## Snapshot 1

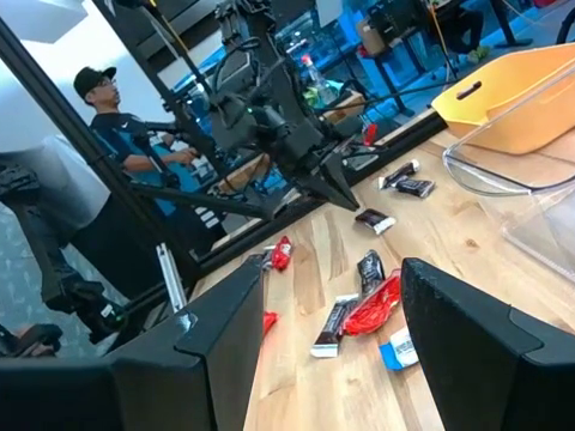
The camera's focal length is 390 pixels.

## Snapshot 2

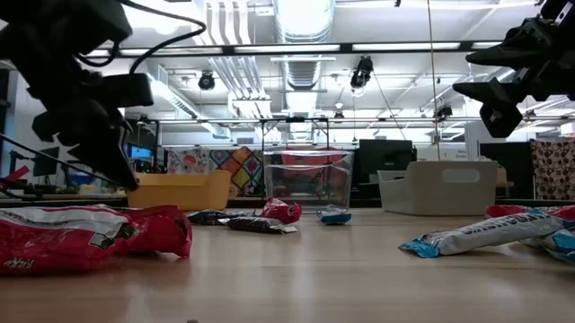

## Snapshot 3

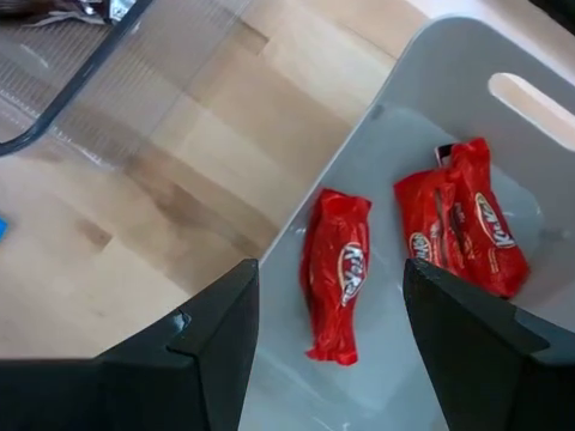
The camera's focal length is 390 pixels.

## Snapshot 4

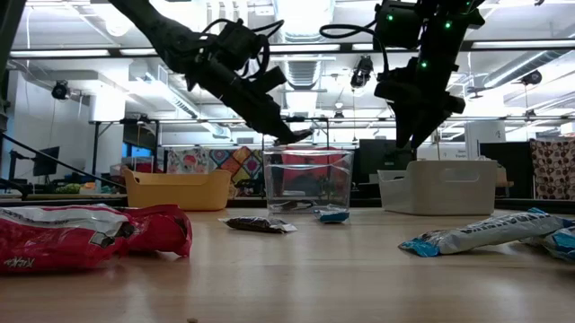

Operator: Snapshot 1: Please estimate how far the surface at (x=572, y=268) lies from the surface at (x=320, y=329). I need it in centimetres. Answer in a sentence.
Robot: The surface at (x=572, y=268) and the surface at (x=320, y=329) are 24.0 cm apart.
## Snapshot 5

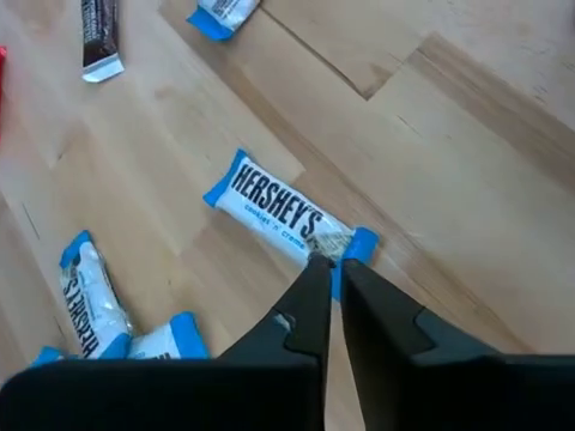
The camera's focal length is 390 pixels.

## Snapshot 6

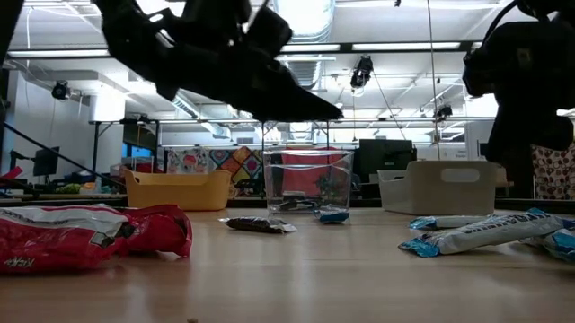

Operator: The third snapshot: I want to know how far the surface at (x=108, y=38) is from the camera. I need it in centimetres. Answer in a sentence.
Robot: The z-distance from the camera to the surface at (x=108, y=38) is 22.1 cm.
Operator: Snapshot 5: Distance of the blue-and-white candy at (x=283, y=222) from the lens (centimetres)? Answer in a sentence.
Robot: Relative to the camera, the blue-and-white candy at (x=283, y=222) sits at a depth of 18.2 cm.
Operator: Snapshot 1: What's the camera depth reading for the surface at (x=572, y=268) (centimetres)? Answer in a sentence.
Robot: The estimated depth of the surface at (x=572, y=268) from the camera is 28.8 cm.
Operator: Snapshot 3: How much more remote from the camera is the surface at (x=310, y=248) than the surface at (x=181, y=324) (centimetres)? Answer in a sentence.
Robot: Taking the surface at (x=181, y=324) as the reference, the surface at (x=310, y=248) is farther away by 13.6 cm.
